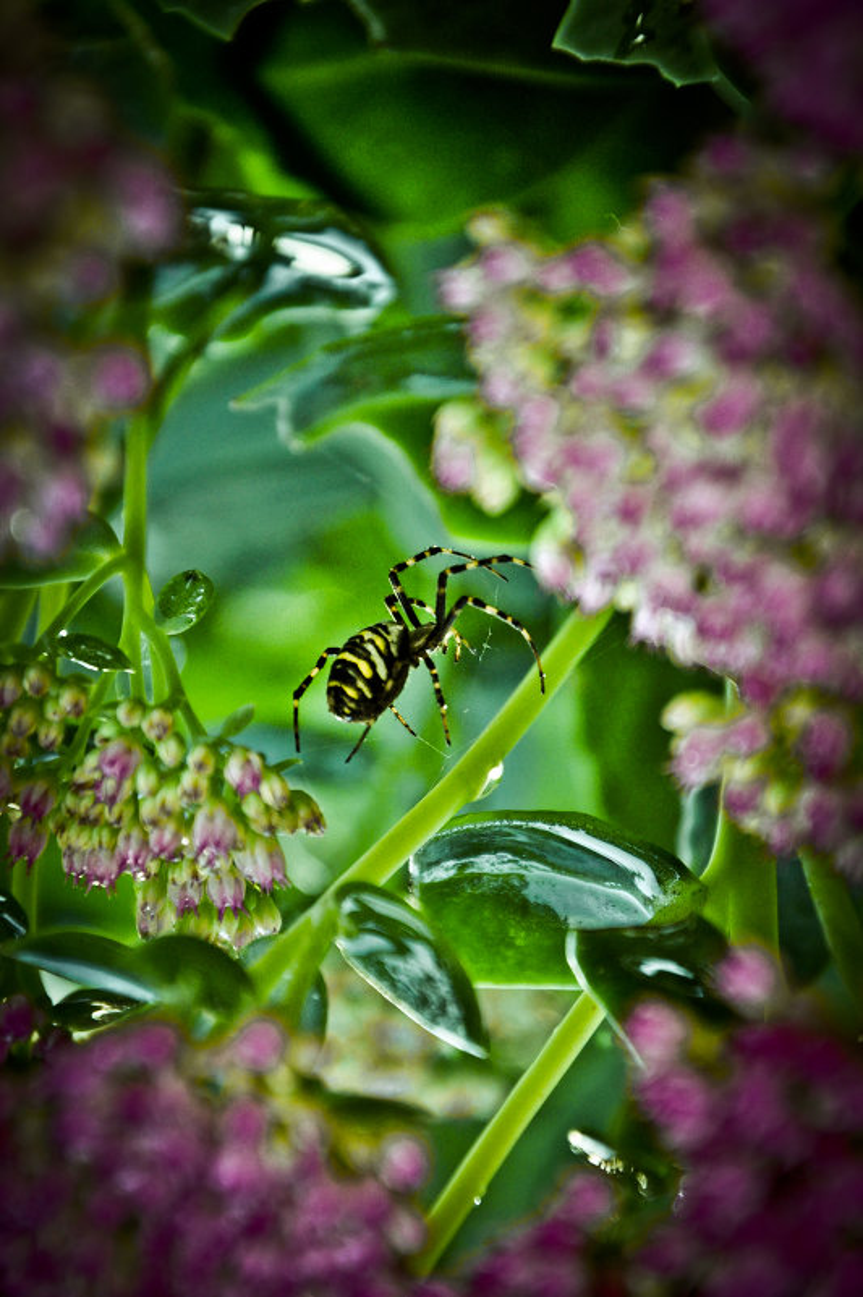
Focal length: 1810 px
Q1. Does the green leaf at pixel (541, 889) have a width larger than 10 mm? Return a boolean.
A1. True

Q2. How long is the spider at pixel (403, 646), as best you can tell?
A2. About 38 mm

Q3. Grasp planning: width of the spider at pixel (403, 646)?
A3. About 20 mm

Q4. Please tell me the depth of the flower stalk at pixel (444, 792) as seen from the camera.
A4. About 220 mm

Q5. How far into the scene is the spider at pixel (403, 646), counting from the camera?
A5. About 240 mm

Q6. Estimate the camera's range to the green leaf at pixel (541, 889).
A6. About 219 mm

